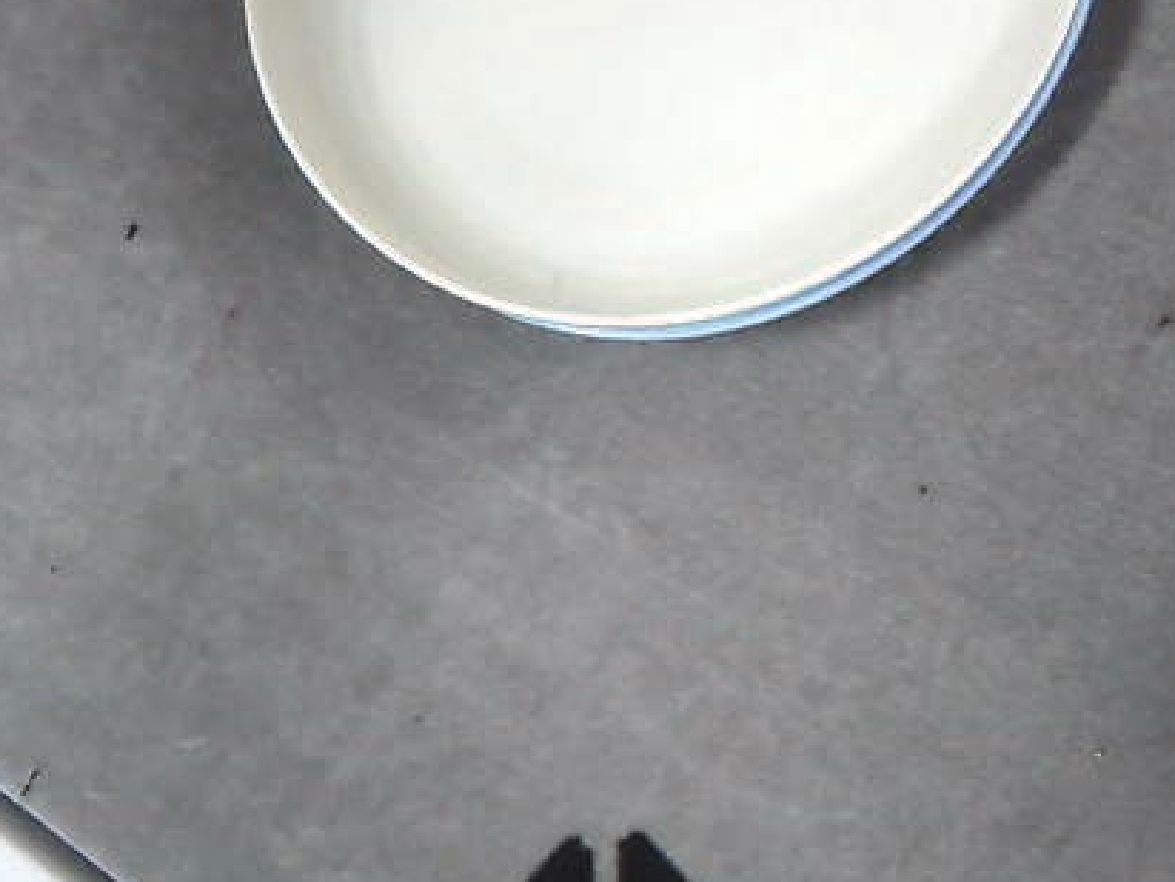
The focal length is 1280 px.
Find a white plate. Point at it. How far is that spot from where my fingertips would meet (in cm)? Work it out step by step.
Where the fingertips would meet: at (609, 878), depth ≈ 12.3 cm
White plate: at (660, 72), depth ≈ 33.3 cm
Ahead = object depth − fingertip depth = 33.3 − 12.3 = 21.0 cm
Right of the fingertips ≈ 1.5 cm
Down from the fingertips ≈ -15.8 cm
Distance = √(ahead² + right² + down²) = √(21.0² + 1.5² + (-15.8)²) = 26.3 cm
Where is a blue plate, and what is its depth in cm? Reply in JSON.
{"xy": [1019, 132], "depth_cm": 28.5}
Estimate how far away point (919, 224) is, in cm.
28.7
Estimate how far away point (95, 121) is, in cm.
38.2
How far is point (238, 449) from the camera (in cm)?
35.5
